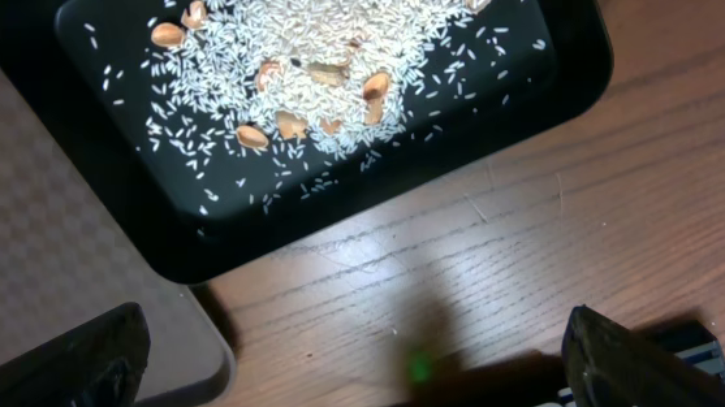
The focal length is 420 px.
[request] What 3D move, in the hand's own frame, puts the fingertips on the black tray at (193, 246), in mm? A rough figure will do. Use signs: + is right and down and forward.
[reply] -106, 82, 168
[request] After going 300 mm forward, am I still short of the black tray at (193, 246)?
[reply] nope
